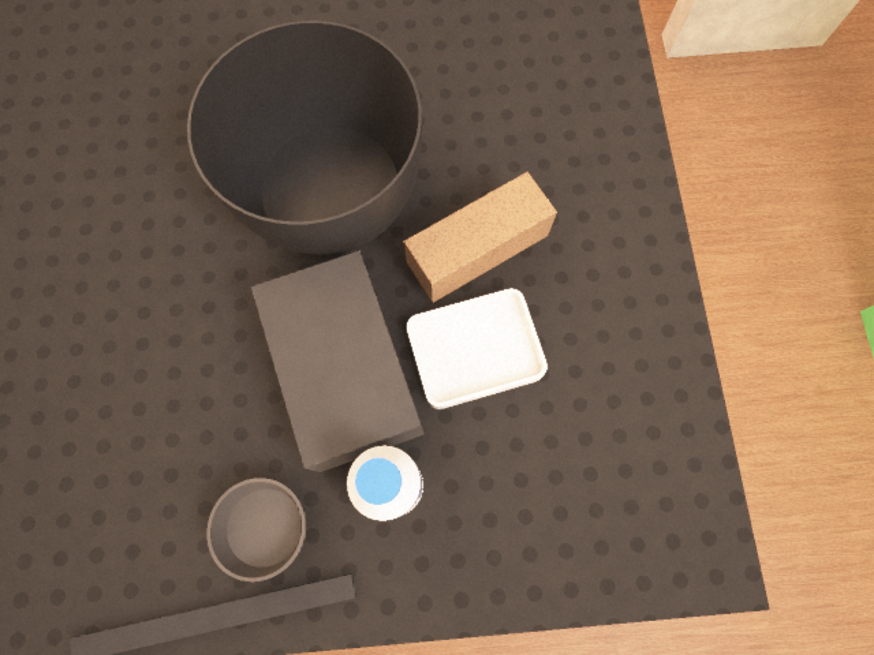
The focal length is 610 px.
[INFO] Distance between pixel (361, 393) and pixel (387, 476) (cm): 8.9
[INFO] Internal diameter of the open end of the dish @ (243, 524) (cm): 7.2
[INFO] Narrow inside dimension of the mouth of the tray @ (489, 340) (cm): 7.8
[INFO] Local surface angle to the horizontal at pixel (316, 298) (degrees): 0
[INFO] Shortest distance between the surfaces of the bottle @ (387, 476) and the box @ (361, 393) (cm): 0.5
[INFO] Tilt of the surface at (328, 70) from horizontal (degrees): 81
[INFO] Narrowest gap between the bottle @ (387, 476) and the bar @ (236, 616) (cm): 5.1
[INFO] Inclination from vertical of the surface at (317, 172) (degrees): 90
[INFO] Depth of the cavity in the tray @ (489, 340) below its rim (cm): 1.3
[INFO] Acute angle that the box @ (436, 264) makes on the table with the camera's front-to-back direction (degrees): 61
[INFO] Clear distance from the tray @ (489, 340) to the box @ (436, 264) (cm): 1.1
